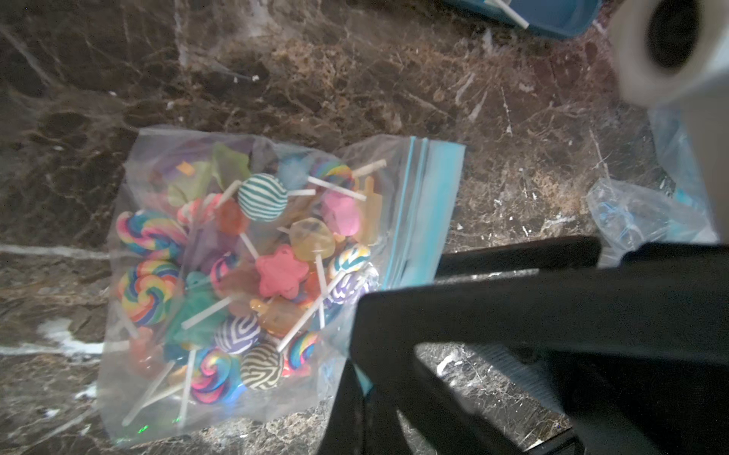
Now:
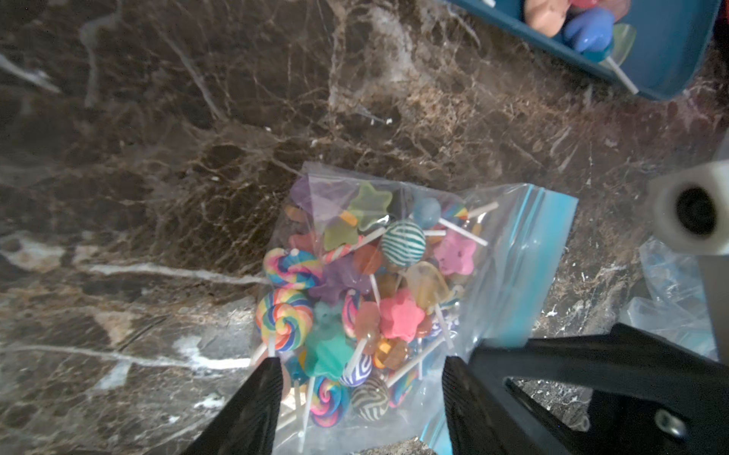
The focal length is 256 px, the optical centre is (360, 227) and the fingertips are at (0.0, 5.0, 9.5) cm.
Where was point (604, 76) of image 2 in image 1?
[495, 15]
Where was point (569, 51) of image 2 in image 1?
out of view
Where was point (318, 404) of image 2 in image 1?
[199, 379]
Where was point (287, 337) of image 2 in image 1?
[148, 308]
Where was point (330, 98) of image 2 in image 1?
[181, 57]
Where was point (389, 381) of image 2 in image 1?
[280, 344]
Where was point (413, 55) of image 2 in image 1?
[270, 9]
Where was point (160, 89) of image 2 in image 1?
out of view
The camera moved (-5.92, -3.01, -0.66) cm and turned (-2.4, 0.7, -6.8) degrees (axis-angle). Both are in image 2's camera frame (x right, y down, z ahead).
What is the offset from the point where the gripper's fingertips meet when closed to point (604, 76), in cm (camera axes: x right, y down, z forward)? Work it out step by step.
Match in image 1: (495, 15)
Lens distortion: small
Corrected for the turn = (495, 15) rotated by (2.4, -0.7, 6.8) degrees = (521, 16)
Parallax in x = 521 - 604 = -83 px
Pixels from centre = 521 - 360 = 161 px
Depth = (focal length * move right - pixels from centre * move ahead) / parallax = (256 * (-5.92) - 161 * (-0.66)) / (-83) = (-1515.52 - (-106.26)) / (-83) = -1409.26 / (-83) = 17.0 cm
Right of the camera ≈ 16.3 cm
Down from the camera ≈ -9.5 cm
From the fingertips = (right, down, depth) - fingertips = (16.3, -9.5, 17.0) - (0.0, 5.0, 9.5) = (16.3, -14.5, 7.5) cm
Between the fingers? no
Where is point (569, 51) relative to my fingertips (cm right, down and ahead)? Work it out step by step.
Match in image 1: out of view, so can't triangulate
Estimated depth ≈ 14.3 cm
Right of the camera ≈ 11.7 cm
Down from the camera ≈ -9.3 cm
From the fingertips = (right, down, depth) - fingertips = (11.7, -9.3, 14.3) - (0.0, 5.0, 9.5) = (11.7, -14.3, 4.8) cm
Between the fingers? no
